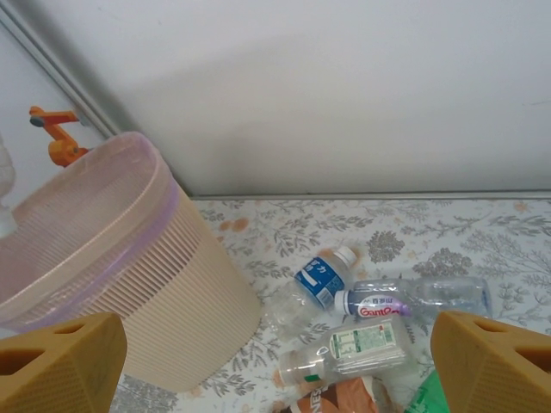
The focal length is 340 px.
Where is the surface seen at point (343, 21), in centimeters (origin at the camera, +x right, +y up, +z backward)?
(9.0, 25.0, -45.6)

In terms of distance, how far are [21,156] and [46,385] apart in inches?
29.37

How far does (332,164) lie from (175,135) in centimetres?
38.2

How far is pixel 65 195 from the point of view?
1.649 feet

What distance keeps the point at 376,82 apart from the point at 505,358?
497 mm

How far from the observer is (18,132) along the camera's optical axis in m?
0.64

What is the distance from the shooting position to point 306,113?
594 mm

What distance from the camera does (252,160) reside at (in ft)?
2.45

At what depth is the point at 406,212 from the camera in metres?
0.56

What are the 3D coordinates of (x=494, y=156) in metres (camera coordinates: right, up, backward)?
(0.334, 0.076, -0.515)

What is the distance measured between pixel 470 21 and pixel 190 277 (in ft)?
1.49

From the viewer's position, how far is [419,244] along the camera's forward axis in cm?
51.0

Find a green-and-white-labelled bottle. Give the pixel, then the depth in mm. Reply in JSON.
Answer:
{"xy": [348, 342], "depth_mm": 395}

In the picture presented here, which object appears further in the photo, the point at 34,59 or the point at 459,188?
the point at 34,59

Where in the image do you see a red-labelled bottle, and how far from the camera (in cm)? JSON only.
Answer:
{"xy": [413, 298], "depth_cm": 40.9}

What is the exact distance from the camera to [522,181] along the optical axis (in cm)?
52.8

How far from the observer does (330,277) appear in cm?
47.3

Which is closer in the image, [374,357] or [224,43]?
[374,357]

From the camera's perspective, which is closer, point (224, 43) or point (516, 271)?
point (516, 271)

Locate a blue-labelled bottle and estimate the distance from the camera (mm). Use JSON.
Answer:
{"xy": [317, 280], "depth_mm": 473}
